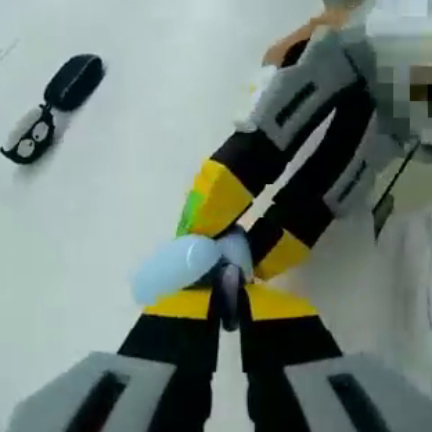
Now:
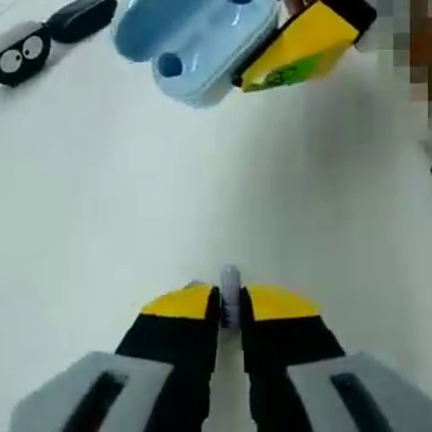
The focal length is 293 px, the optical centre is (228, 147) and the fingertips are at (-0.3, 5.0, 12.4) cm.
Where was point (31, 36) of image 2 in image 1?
[37, 123]
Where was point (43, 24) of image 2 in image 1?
[43, 105]
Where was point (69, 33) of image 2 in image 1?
[67, 103]
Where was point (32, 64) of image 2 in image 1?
[42, 143]
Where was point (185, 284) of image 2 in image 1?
[187, 286]
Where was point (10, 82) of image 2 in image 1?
[27, 162]
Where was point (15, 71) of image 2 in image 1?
[31, 154]
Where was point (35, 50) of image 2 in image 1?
[42, 133]
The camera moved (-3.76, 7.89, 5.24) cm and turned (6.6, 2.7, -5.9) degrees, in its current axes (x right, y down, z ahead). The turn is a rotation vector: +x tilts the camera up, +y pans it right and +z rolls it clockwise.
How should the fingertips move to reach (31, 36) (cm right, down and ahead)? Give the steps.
Match in image 1: (37, 123)
Lens distortion: too large to triangulate
Depth ≈ 19.8 cm
Right of the camera ≈ -17.1 cm
Down from the camera ≈ -9.6 cm
From the fingertips = (right, down, depth) − fingertips = (-17.1, -9.6, 19.8) − (-0.3, 5.0, 12.4) = (-16.8, -14.6, 7.4) cm
Between the fingers? no
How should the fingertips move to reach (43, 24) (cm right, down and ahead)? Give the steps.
Match in image 1: (43, 105)
Lens distortion: too large to triangulate
Depth ≈ 21.0 cm
Right of the camera ≈ -16.8 cm
Down from the camera ≈ -11.2 cm
From the fingertips = (right, down, depth) − fingertips = (-16.8, -11.2, 21.0) − (-0.3, 5.0, 12.4) = (-16.5, -16.2, 8.6) cm
Between the fingers? no
